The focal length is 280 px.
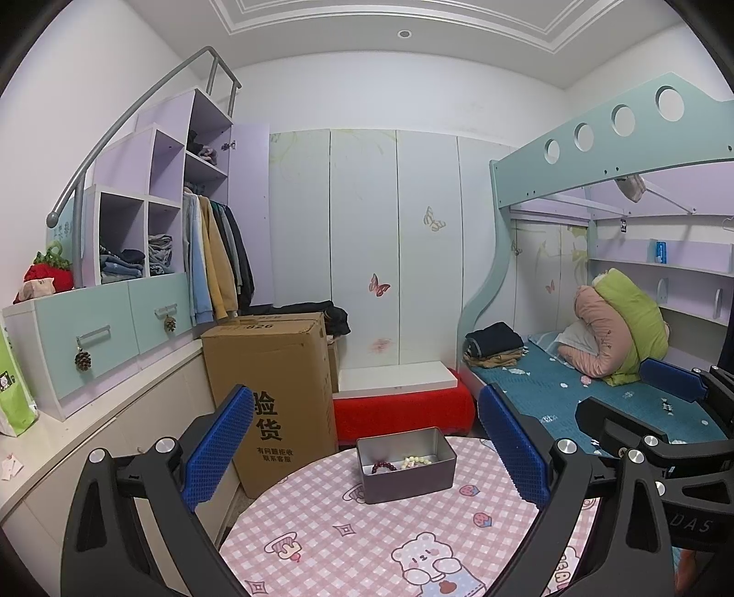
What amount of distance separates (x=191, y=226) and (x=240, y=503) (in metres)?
1.278

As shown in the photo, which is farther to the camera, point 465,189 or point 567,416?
point 465,189

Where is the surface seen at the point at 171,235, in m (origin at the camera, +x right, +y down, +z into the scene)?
(-0.839, -0.309, 0.968)

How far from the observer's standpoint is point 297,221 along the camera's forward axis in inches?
62.03

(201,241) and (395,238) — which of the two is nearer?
(201,241)

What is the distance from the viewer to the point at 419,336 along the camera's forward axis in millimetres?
1746

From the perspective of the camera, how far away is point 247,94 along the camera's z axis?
1383 mm

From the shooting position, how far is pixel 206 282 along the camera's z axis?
3.432 ft

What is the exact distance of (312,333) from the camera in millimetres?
962

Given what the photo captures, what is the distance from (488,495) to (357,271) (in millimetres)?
1424

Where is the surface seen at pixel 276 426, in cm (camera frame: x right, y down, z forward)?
(-35.9, 46.2, 99.8)

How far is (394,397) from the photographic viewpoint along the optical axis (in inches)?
56.07

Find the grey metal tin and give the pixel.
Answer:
(406, 464)

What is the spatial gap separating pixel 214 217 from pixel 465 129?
1.602 m

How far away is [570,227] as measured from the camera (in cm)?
165.4

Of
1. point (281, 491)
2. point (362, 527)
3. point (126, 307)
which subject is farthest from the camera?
point (126, 307)

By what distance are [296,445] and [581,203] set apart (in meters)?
1.911

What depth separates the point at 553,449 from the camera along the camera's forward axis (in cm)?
6.5
